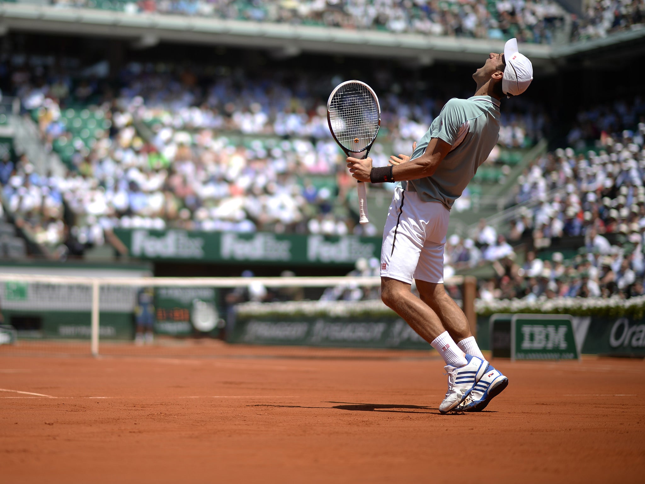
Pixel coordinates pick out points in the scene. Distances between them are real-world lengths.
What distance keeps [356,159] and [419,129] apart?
2550cm

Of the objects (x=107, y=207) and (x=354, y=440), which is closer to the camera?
(x=354, y=440)

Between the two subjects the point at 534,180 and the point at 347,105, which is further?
the point at 534,180

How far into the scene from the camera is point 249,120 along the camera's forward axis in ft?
94.2

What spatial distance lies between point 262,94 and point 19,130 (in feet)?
29.3

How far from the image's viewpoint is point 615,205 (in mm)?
21875

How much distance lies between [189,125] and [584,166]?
504 inches

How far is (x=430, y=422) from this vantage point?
15.7 feet

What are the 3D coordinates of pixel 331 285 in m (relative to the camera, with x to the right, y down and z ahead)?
(0.20, 1.01, 19.23)

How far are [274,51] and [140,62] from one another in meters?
5.00

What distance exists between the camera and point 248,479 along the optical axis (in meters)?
3.08

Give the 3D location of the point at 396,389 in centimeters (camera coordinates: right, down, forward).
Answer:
(70, 139, 776)

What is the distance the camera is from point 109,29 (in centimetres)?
2747

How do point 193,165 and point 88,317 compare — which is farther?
point 193,165

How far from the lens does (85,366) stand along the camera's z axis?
1152 centimetres

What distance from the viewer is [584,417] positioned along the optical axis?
5.09m

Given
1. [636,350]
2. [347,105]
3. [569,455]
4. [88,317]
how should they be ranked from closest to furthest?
[569,455] → [347,105] → [636,350] → [88,317]

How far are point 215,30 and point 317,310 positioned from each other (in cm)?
1268

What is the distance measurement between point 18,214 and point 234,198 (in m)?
6.27

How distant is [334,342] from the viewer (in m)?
19.5

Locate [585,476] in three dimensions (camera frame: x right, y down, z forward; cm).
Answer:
(103, 92, 321)

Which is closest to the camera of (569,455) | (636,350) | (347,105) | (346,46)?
(569,455)

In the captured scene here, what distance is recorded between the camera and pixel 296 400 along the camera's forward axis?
6.32m
